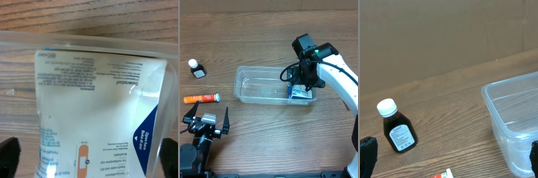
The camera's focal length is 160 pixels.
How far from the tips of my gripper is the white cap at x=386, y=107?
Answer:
213 mm
